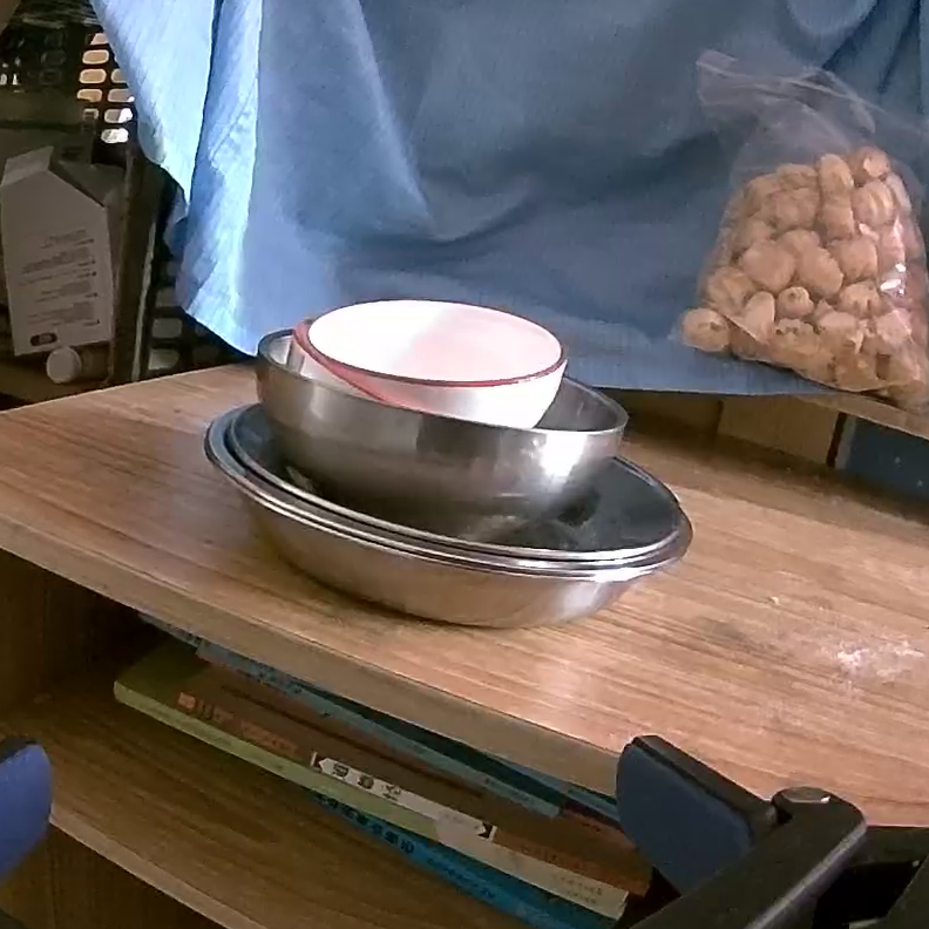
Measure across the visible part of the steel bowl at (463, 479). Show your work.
Actual size ≈ 10.4 cm
Edges: (268, 417), (598, 472)
Size in the image = √((598 − 268)² + (472 − 417)²) = 335 px
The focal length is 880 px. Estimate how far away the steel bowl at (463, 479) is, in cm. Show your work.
Depth = focal length × actual size / size in the image = 880 × 10.4 / 335 = 27.3 cm
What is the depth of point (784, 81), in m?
0.46
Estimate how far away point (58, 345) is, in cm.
60.5
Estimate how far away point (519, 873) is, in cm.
32.2
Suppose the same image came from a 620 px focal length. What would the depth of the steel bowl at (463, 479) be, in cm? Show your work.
Depth = focal length × actual size / size in the image = 620 × 10.4 / 335 = 19.2 cm
